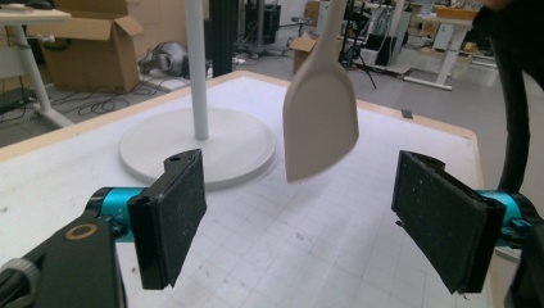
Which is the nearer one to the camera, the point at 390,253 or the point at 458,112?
the point at 390,253

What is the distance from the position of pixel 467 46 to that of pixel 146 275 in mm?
4903

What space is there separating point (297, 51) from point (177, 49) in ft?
4.068

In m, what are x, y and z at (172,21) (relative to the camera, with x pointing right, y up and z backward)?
(-1.106, 1.476, -3.075)

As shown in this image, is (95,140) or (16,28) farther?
(16,28)

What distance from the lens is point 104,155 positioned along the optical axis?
14.00 inches

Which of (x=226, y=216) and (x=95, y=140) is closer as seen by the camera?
(x=226, y=216)

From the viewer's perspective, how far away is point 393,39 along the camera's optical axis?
11.344 ft

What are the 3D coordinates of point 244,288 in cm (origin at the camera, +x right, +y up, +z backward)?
(-2.2, -10.6, -22.0)

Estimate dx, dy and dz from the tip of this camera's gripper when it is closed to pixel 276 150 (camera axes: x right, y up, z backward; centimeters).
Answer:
(-0.3, 1.2, -28.9)

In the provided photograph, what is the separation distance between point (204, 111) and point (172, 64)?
7.903 feet

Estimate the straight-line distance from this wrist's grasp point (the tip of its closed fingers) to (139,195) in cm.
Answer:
6.1

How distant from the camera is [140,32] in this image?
7.215ft

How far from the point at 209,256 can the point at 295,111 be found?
0.476 ft

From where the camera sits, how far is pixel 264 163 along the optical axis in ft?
1.164

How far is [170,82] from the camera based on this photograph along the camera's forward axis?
8.112 ft

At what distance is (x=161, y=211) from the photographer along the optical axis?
2.68 inches

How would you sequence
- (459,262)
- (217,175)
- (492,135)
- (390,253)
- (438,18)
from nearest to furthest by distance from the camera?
(459,262), (390,253), (217,175), (492,135), (438,18)

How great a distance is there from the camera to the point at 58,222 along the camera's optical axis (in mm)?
260

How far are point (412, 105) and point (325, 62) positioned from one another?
9.089 feet

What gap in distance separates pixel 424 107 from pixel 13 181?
2.949 metres

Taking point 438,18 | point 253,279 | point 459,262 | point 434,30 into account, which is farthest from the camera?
point 434,30

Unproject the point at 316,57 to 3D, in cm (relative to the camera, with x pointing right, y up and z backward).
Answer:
(3.4, 7.4, -21.3)

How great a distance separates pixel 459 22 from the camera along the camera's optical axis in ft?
9.284

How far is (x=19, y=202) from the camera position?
10.91 inches

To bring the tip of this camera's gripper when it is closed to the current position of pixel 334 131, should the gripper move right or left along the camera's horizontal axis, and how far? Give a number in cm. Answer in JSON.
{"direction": "right", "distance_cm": 4.5}

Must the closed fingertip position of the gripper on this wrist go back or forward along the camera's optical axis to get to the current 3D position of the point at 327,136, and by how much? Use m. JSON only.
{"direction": "forward", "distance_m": 0.129}
